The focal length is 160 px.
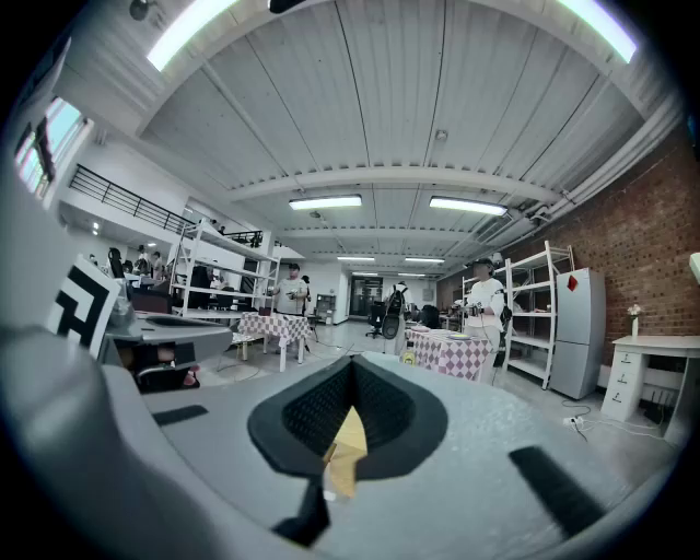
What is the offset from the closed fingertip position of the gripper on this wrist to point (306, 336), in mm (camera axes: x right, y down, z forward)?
(-734, 950, 2463)

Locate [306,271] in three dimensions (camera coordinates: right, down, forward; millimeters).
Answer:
(-1847, -158, 6616)

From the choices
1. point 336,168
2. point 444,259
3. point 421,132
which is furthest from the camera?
point 444,259

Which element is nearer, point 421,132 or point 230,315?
point 421,132

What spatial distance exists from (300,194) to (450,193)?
259.5 cm

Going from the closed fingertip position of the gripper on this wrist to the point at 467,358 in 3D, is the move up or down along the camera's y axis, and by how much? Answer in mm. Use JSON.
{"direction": "down", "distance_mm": 729}

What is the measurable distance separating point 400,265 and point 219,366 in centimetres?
536.3

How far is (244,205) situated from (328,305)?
14.131 feet

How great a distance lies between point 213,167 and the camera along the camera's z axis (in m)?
1.911

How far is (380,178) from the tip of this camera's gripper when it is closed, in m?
2.347

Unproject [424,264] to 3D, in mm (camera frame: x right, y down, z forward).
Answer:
(2472, -388, 5271)

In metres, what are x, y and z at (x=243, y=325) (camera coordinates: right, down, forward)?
(-1.633, 0.752, 2.163)

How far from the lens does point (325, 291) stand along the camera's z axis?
6.208 meters

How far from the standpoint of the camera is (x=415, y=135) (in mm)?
1429

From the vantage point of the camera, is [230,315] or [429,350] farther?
[230,315]

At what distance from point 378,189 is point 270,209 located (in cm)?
242.1

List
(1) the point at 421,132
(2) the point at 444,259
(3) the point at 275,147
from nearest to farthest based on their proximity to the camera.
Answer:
1. (1) the point at 421,132
2. (3) the point at 275,147
3. (2) the point at 444,259

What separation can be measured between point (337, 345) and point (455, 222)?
3.912 metres

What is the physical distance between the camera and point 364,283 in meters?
6.470

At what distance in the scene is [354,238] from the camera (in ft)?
15.238

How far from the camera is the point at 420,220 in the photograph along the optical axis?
3306mm

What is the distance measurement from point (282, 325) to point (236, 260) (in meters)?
4.566

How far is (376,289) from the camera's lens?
20.756ft

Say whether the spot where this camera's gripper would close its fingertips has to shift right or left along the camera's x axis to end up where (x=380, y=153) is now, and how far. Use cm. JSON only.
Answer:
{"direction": "right", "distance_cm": 36.5}

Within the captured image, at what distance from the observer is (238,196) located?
8.236 feet

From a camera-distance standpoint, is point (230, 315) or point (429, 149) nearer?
point (429, 149)

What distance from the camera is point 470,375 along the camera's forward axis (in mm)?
1249
